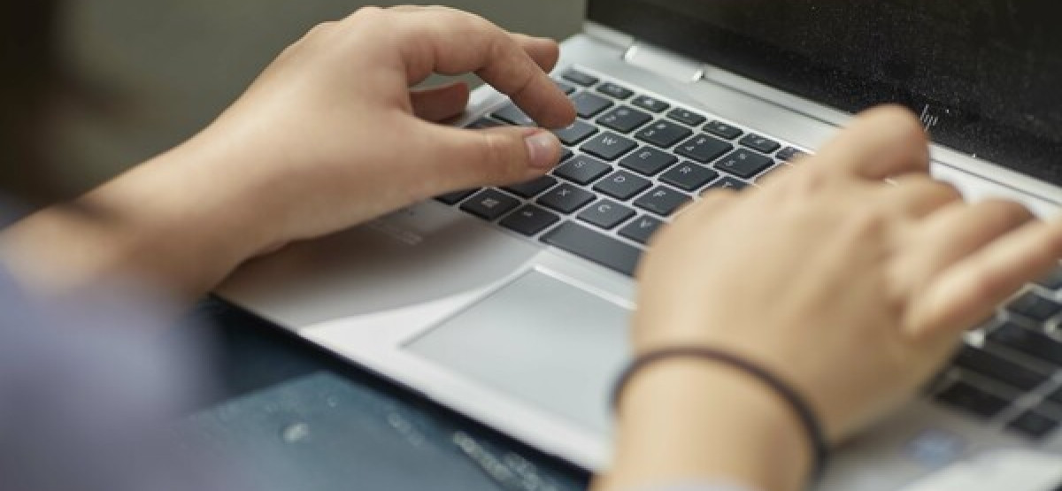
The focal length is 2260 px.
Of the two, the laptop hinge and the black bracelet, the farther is the laptop hinge.
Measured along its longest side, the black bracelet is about 6 centimetres.
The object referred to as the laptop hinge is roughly 3 centimetres long.
